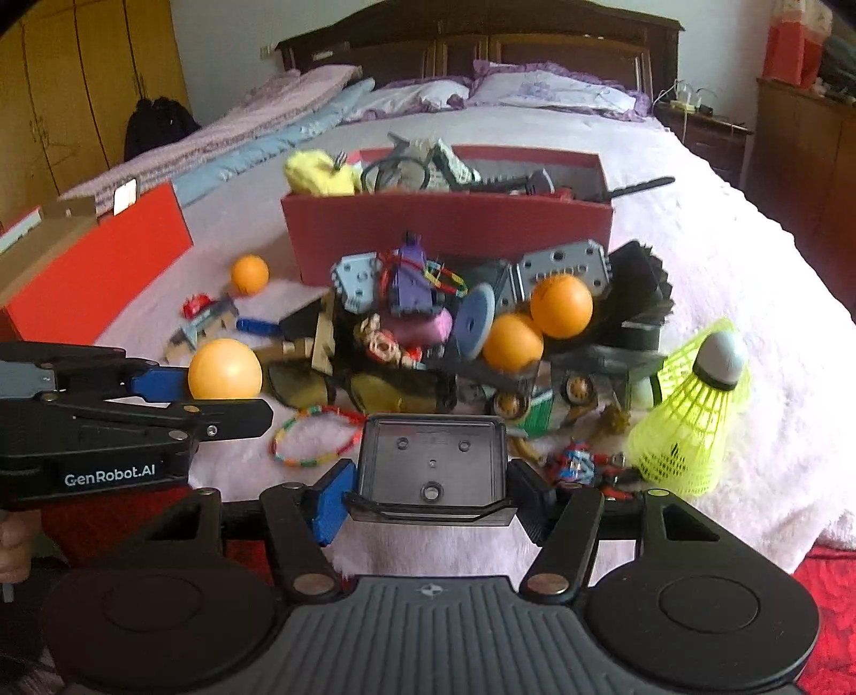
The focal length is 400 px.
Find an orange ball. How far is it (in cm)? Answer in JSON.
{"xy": [515, 344], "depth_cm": 23.8}
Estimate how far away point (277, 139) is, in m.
1.113
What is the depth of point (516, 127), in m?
0.916
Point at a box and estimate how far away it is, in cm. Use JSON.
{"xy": [497, 225], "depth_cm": 26.9}
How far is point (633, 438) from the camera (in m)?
0.203
